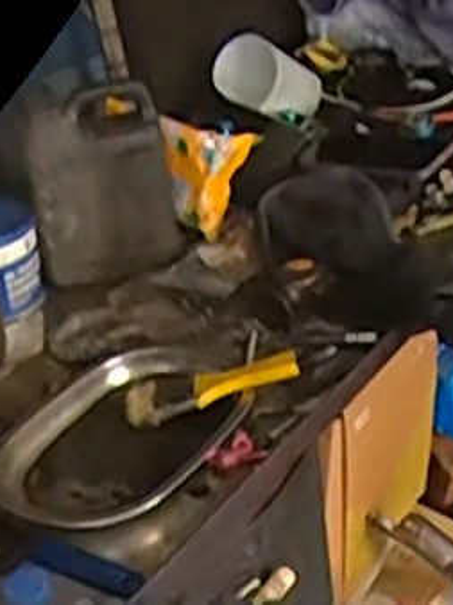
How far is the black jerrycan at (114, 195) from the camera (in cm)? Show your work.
Edges: (81, 89), (119, 278)
Real size ≈ 18.1 cm
Size in pixels = √((119 − 81)² + (278 − 89)²) = 193 px
Focal length ≈ 1100 px
Distance from the camera = focal length × real size / size in pixels = 1100 × 18.1 / 193 = 103.2 cm
